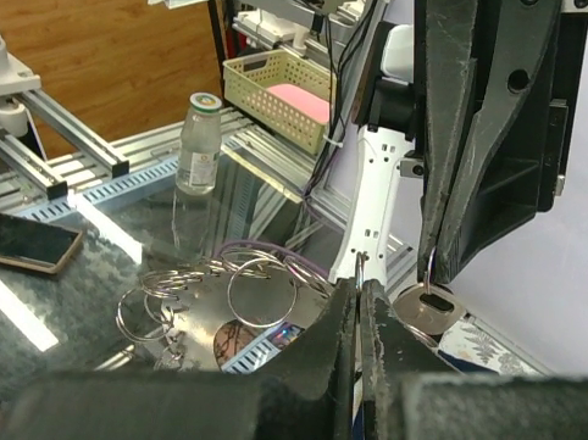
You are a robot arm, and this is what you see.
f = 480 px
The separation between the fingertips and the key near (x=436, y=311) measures 3.4 centimetres.
